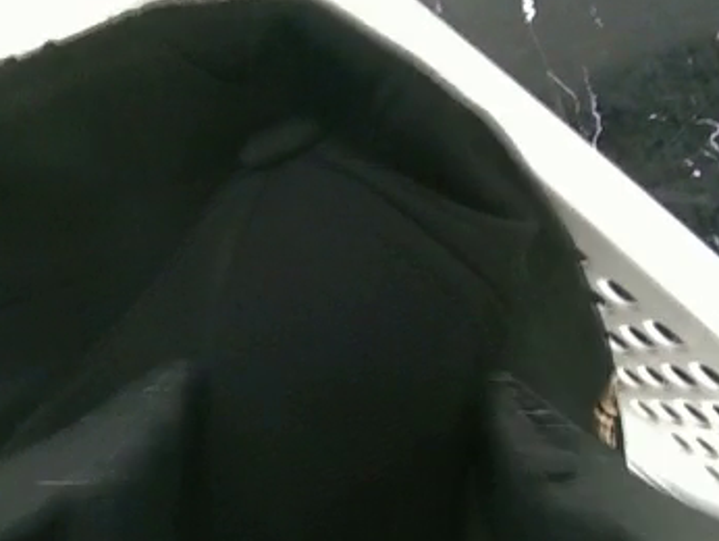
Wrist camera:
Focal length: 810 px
more remote of the black cap at x=246, y=290 and point x=622, y=121:
Point x=622, y=121.
Euclidean point x=622, y=121–the black cap at x=246, y=290:
0.134 m.
farthest of point x=707, y=417 and point x=181, y=410:
Point x=707, y=417.
